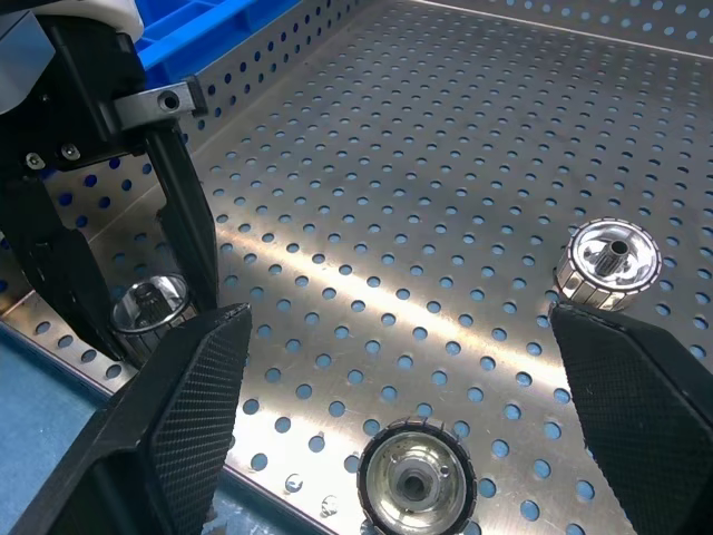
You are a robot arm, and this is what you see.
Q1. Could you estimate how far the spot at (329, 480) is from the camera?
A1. Around 16.7 centimeters

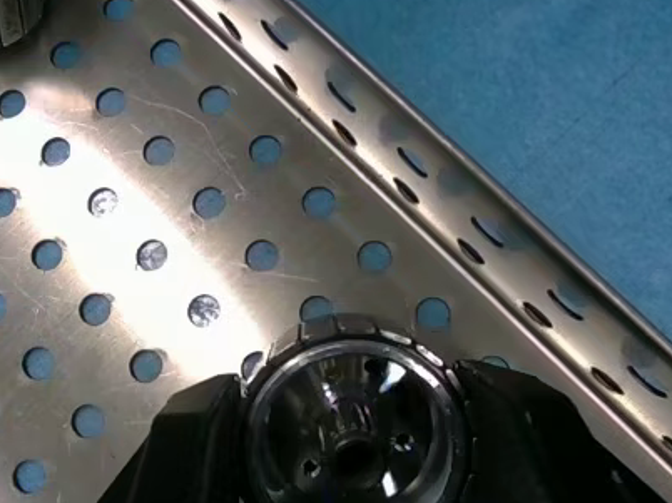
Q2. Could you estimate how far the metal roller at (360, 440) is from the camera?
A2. Around 9.9 centimeters

